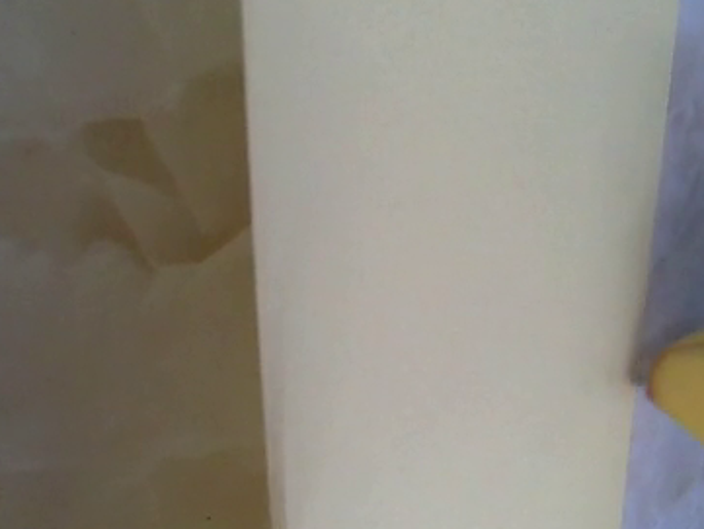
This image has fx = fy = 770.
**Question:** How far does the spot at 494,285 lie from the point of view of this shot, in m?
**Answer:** 0.164

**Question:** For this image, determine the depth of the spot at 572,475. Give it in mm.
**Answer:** 201

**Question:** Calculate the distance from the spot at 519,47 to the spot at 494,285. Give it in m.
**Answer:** 0.048

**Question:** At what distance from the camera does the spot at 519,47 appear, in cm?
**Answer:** 15.9

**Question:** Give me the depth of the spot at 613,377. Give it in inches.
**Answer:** 8.3

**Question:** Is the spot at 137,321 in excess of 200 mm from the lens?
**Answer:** no

